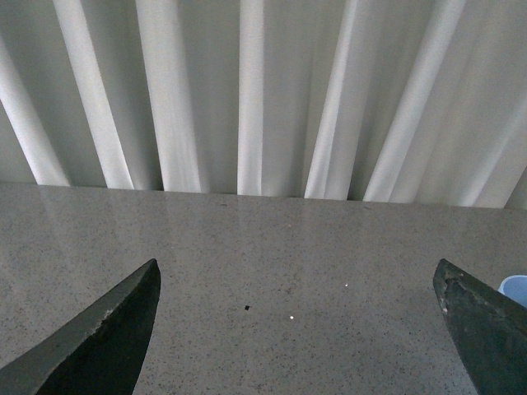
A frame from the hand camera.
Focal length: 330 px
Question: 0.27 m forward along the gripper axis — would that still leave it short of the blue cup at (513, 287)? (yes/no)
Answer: no

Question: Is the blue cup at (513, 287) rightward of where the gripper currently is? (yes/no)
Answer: yes

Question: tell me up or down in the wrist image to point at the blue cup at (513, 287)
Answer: down

